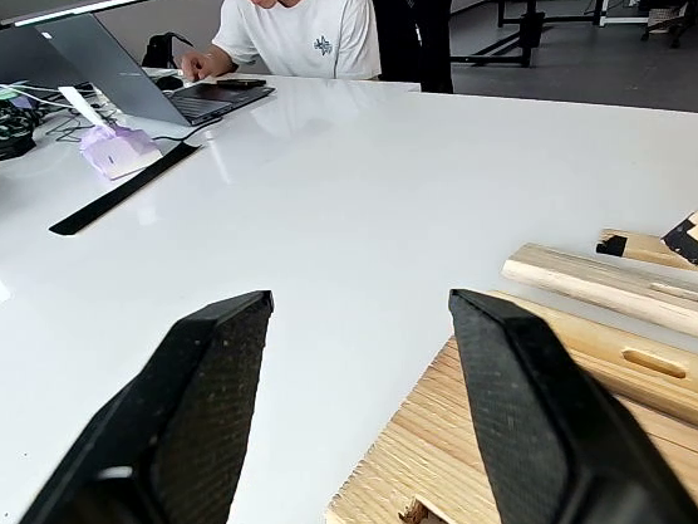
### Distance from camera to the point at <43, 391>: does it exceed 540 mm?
no

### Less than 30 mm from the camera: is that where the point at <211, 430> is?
no

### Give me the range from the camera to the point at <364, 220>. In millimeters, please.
427

